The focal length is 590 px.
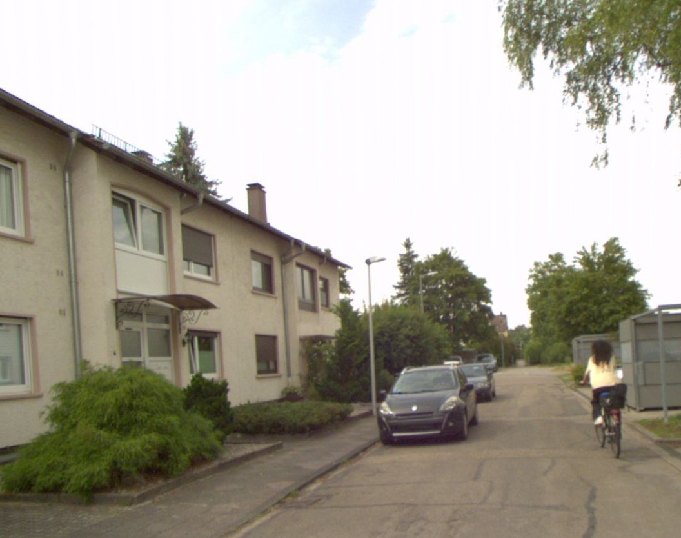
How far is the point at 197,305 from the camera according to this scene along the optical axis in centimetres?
1338

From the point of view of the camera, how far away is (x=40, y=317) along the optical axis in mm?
11256

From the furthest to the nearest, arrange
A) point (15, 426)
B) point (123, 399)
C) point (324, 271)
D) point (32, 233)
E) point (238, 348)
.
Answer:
point (324, 271), point (238, 348), point (32, 233), point (15, 426), point (123, 399)

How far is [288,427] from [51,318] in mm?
4797

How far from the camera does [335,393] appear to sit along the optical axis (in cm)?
1743

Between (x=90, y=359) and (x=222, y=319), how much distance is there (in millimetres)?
5843

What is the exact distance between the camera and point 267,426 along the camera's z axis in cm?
1196

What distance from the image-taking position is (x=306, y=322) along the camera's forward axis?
73.6ft

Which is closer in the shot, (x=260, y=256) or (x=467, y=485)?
(x=467, y=485)

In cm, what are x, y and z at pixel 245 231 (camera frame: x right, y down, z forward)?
(-288, -108, 1948)

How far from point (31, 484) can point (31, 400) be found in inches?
155

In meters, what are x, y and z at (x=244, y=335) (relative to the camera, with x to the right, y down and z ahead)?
(-2.86, 2.11, 18.53)

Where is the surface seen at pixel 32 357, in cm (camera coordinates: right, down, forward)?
(-553, 167, 1127)

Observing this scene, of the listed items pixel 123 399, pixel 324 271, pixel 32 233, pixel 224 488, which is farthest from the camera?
pixel 324 271

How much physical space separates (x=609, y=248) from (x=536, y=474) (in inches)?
1115

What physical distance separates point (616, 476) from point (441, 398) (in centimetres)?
399

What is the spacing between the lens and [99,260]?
1196cm

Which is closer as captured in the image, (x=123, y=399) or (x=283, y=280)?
(x=123, y=399)

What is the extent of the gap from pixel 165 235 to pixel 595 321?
85.8 feet

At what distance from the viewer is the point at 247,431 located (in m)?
12.1

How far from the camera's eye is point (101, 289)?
11833mm

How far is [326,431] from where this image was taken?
13012mm

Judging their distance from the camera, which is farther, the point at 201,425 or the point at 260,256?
the point at 260,256
